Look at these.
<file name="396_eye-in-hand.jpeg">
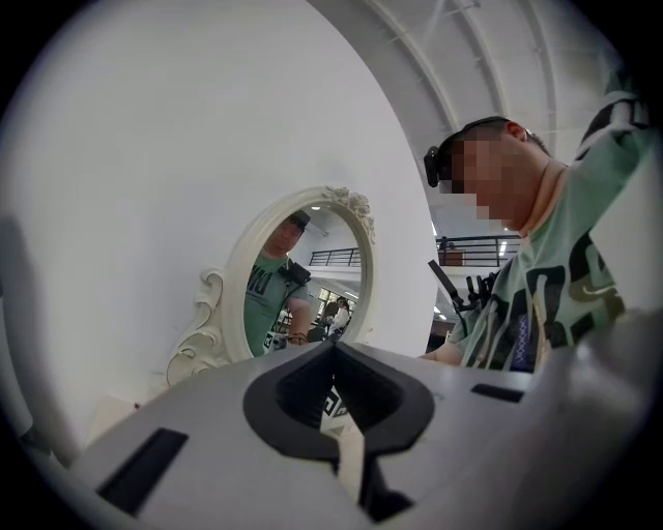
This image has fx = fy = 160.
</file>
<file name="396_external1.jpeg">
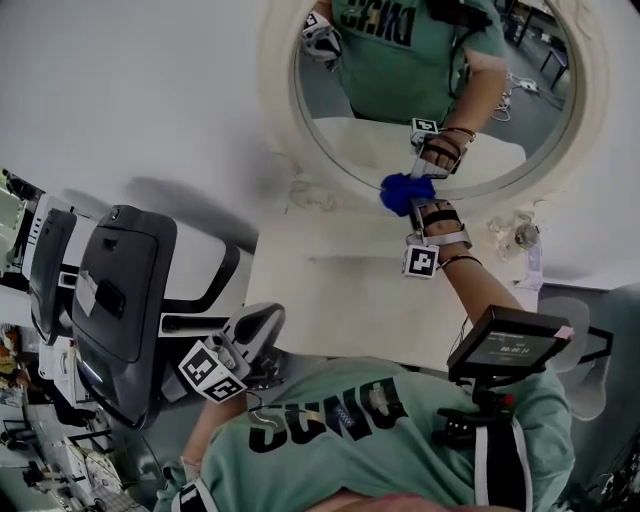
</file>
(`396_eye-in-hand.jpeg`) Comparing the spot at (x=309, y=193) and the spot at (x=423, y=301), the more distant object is the spot at (x=423, y=301).
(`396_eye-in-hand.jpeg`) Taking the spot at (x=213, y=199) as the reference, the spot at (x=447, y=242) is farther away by 359.0 centimeters.
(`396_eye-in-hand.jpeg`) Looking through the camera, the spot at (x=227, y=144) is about 28.0 centimeters away.
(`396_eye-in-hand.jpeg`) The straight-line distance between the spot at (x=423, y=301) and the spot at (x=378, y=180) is 109.2 centimeters.
